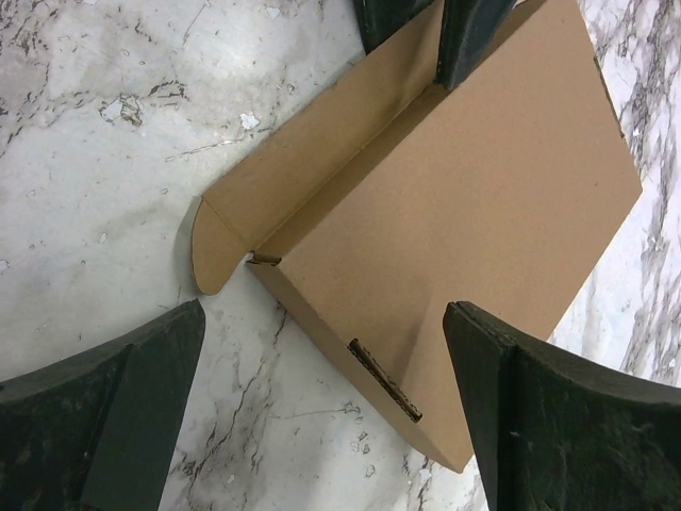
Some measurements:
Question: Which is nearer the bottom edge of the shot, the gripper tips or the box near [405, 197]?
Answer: the gripper tips

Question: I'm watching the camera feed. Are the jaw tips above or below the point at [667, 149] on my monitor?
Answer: below

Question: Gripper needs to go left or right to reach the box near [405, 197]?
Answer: right

